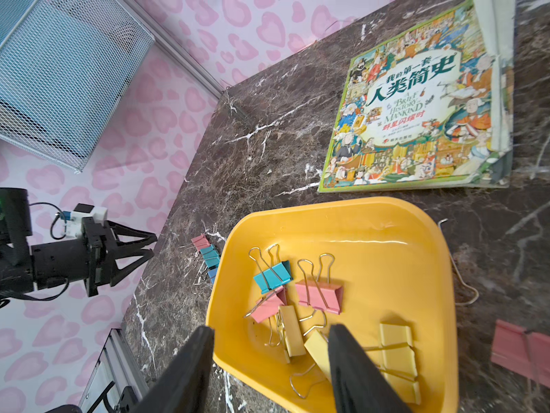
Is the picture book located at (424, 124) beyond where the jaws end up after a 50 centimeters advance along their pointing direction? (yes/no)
No
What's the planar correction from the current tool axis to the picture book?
Needs 17.1 centimeters right and 5.1 centimeters up to point at the picture book.
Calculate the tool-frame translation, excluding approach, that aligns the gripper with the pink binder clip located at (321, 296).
The sideways and vertical offset from the gripper's axis to the pink binder clip located at (321, 296) is 5.7 centimeters right and 10.2 centimeters down.
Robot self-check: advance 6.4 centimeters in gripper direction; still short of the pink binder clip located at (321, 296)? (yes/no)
Yes
